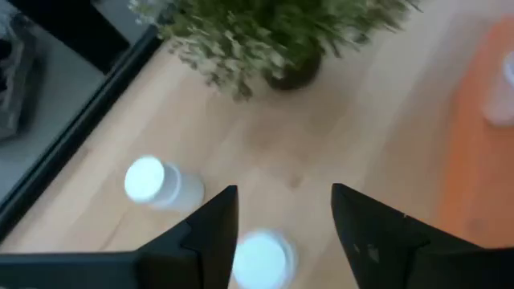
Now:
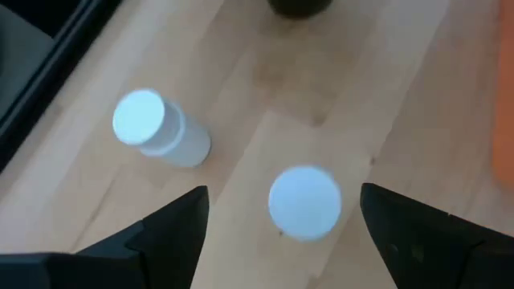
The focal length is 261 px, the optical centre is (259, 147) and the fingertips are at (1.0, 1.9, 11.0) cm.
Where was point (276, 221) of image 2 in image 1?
[240, 282]
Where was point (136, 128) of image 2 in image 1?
[140, 189]
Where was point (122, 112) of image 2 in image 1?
[131, 175]
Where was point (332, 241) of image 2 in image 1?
out of view
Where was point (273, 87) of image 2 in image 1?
[260, 151]
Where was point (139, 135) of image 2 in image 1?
[143, 193]
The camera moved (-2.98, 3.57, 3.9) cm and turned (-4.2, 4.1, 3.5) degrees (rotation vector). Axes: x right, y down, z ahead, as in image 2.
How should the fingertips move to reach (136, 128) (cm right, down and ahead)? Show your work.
Match in image 1: (140, 189)
Lens distortion: small
Without the rotation = (140, 189) rotated by (4.2, -4.1, -3.5) degrees = (120, 179)
Disparity in y = 179 - 128 = 51 px
Pixels from centre = 179 - 147 = 32 px
Depth = (focal length × move down - pixels from centre × move ahead) / disparity = (261 × 3.57 - 32 × 3.9) / 51 = (931.77 - 124.8) / 51 = 806.97 / 51 = 15.8 cm
Right of the camera = (x - centre x) × depth / focal length = (136 - 259) × 15.8 / 261 = -7.4 cm
Down from the camera = (y - centre y) × depth / focal length = (128 - 147) × 15.8 / 261 = -1.2 cm
From the fingertips = (right, down, depth) - fingertips = (-7.4, -1.2, 15.8) - (1.0, 1.9, 11.0) = (-8.4, -3.1, 4.8) cm
Between the fingers? no
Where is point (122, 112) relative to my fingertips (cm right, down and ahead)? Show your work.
Match in image 1: (131, 175)
Lens distortion: small
Without the rotation = (131, 175) rotated by (4.2, -4.1, -3.5) degrees = (109, 165)
Disparity in y = 165 - 112 = 53 px
Pixels from centre = 165 - 147 = 18 px
Depth = (focal length × move down - pixels from centre × move ahead) / disparity = (261 × 3.57 - 18 × 3.9) / 53 = (931.77 - 70.2) / 53 = 861.57 / 53 = 16.3 cm
Right of the camera = (x - centre x) × depth / focal length = (122 - 259) × 16.3 / 261 = -8.6 cm
Down from the camera = (y - centre y) × depth / focal length = (112 - 147) × 16.3 / 261 = -2.2 cm
From the fingertips = (right, down, depth) - fingertips = (-8.6, -2.2, 16.3) - (1.0, 1.9, 11.0) = (-9.6, -4.1, 5.3) cm
Between the fingers? no
